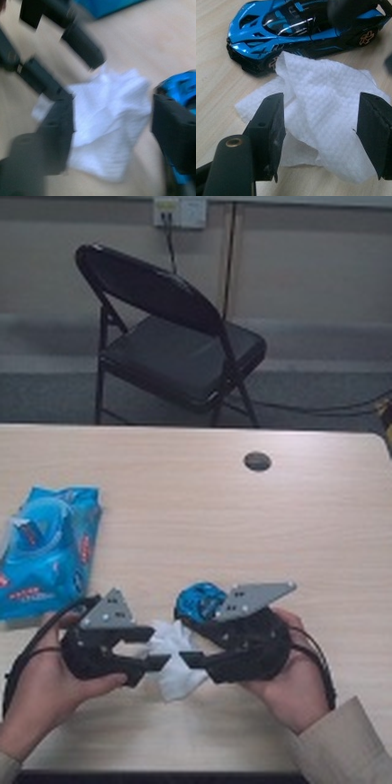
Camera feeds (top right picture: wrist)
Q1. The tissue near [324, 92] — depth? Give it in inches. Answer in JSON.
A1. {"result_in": 4.2}

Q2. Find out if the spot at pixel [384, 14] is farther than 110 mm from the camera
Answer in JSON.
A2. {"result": true}

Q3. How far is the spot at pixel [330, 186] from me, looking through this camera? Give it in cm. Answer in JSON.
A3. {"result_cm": 12.2}

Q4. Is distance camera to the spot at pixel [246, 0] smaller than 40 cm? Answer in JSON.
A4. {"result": true}

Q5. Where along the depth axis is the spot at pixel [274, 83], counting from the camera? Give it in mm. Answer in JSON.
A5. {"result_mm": 151}

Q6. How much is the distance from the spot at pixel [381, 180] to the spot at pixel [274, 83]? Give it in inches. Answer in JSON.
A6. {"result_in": 4.0}

